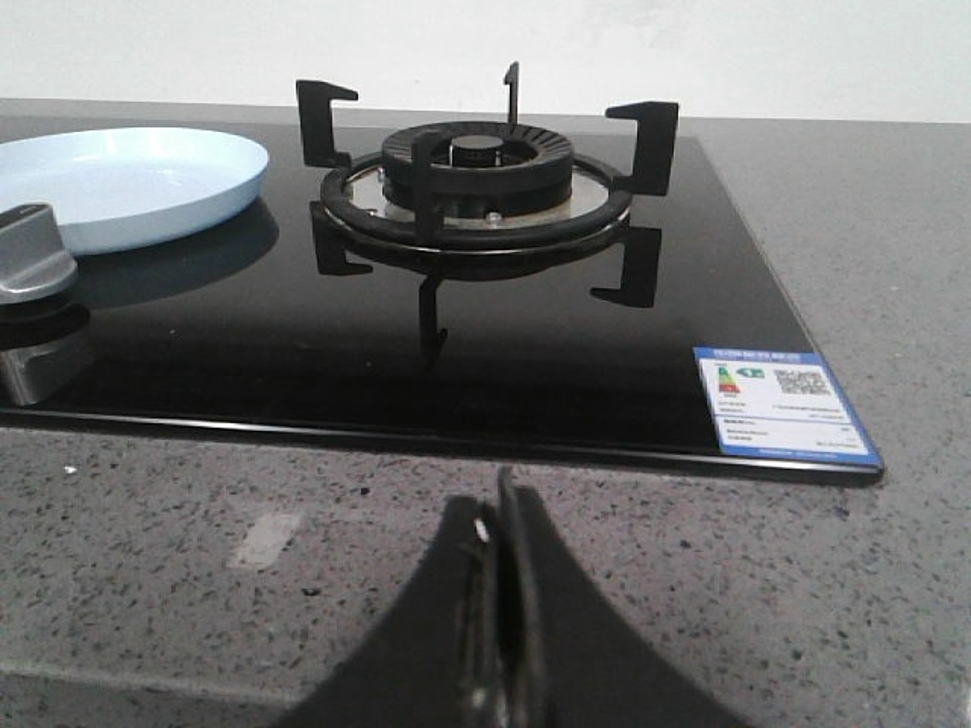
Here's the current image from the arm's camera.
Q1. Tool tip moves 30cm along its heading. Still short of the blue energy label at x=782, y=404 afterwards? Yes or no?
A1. no

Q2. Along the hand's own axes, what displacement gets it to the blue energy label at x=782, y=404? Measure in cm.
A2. It's 9.7cm right, 3.6cm down and 13.2cm forward in the gripper's frame.

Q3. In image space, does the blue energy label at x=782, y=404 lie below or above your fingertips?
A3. The blue energy label at x=782, y=404 appears above the fingertips in the frame.

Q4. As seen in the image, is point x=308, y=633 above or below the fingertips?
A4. In the image, point x=308, y=633 is below the fingertips.

